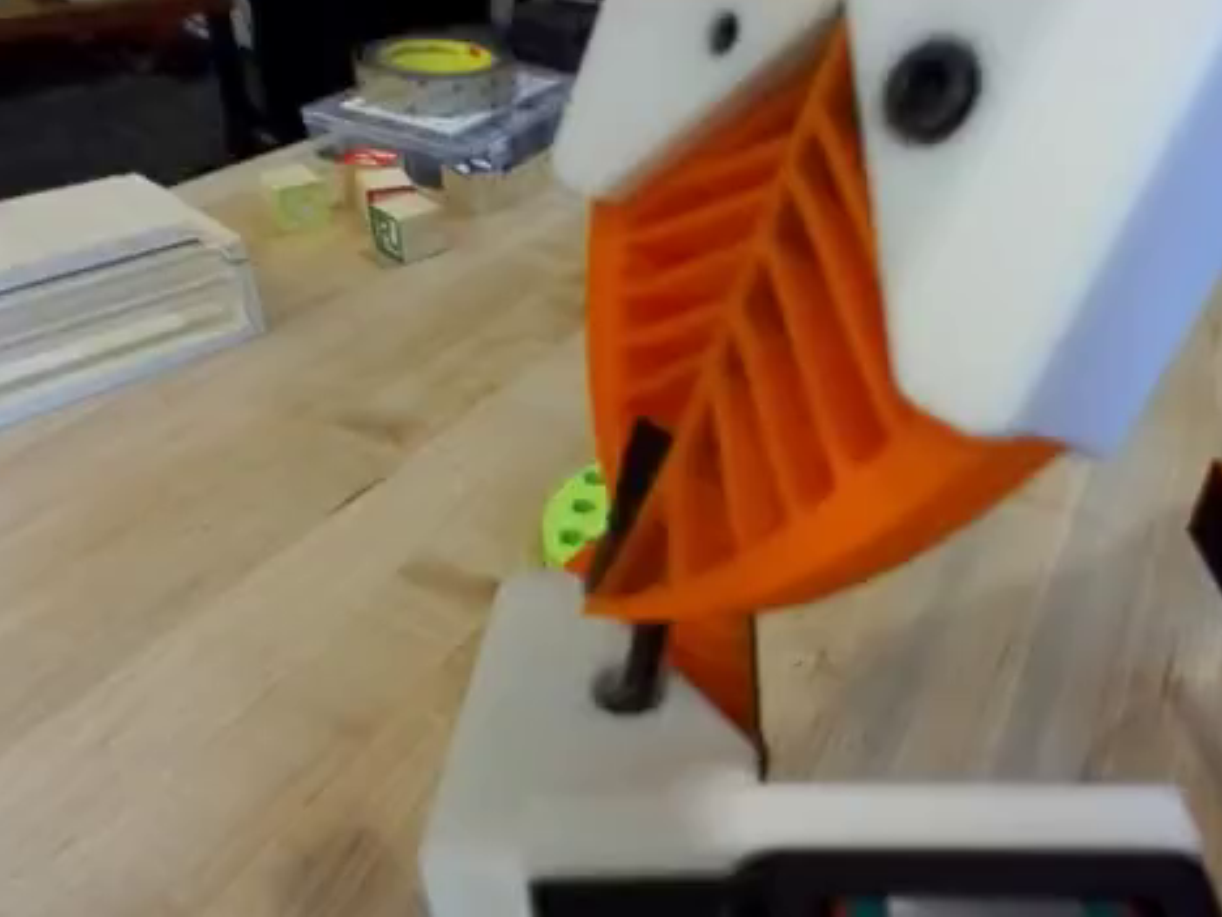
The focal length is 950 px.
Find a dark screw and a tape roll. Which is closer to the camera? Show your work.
Dark screw: pixel (933, 84), depth ≈ 10.5 cm
Tape roll: pixel (429, 77), depth ≈ 66.3 cm
Depths: 10.5 < 66.3
Closer to the camera: dark screw
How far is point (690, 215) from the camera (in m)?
0.14
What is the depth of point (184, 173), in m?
2.62
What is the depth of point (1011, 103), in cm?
9.8
